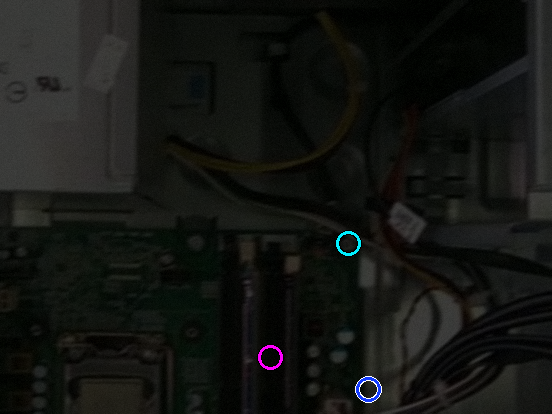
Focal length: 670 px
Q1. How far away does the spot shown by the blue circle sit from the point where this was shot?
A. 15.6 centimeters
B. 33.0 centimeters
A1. B.

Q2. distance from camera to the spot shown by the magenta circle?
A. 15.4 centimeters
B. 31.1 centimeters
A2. B.

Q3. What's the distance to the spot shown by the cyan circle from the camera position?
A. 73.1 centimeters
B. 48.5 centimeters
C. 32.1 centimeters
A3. C.

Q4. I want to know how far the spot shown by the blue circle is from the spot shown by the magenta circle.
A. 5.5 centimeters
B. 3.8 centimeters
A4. A.

